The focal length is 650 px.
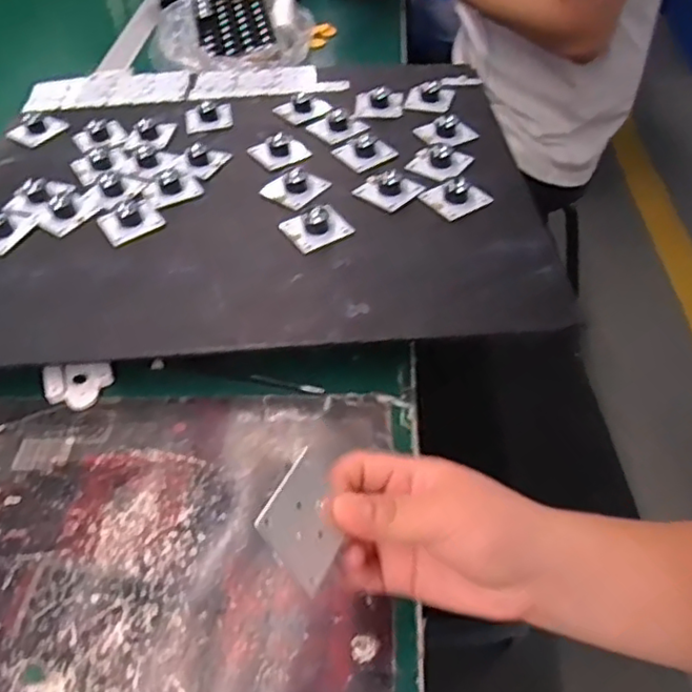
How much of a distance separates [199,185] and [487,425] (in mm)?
503

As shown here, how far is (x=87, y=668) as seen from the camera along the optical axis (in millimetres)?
333

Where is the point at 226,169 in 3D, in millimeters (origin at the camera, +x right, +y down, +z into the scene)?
(-106, -157, 579)

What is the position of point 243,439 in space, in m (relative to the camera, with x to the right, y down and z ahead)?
(-0.067, 0.061, 0.424)

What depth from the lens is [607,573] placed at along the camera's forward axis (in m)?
0.291

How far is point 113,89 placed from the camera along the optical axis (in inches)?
28.22

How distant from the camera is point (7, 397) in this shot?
1.496 feet

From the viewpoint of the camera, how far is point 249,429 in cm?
42.8

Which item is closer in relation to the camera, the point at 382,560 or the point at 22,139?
the point at 382,560

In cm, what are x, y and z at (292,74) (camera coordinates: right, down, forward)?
(-5.9, -30.1, 71.9)

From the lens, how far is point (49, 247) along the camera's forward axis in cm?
51.8

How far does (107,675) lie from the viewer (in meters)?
0.330

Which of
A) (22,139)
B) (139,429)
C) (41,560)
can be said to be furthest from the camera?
(22,139)

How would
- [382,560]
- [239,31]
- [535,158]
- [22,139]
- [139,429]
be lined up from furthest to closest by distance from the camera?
1. [535,158]
2. [239,31]
3. [22,139]
4. [139,429]
5. [382,560]

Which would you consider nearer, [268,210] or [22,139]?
[268,210]

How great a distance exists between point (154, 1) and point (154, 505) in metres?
0.841

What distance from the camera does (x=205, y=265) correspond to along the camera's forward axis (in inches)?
19.23

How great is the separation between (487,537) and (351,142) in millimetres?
419

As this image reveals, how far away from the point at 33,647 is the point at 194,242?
0.296 metres

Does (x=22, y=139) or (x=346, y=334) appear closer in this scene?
(x=346, y=334)

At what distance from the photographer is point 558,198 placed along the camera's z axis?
1.196m

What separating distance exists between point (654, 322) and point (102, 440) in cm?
137.4

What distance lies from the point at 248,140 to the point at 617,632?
500 millimetres
